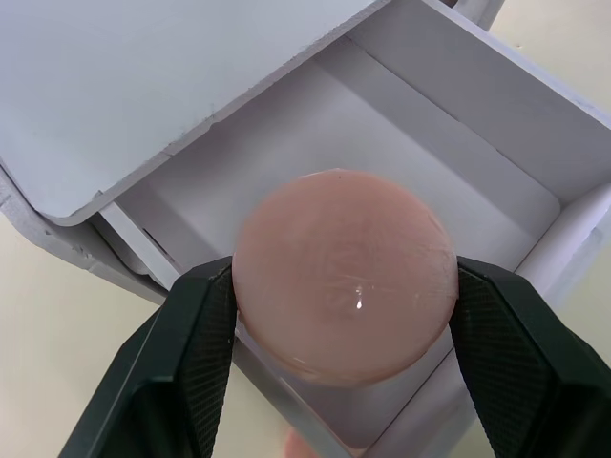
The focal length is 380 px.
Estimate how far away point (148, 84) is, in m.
0.11
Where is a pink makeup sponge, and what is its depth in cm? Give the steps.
Position in the image: (344, 272)
Opposite edges: (261, 203), (427, 349)
Apparent size = sqrt((427 - 261)^2 + (349 - 203)^2) = 221 px
True size ≈ 5.4 cm
Depth = focal length * true size / apparent size = 380 * 5.4 / 221 = 9.3 cm
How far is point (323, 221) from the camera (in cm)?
9.1
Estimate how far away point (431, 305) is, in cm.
8.5
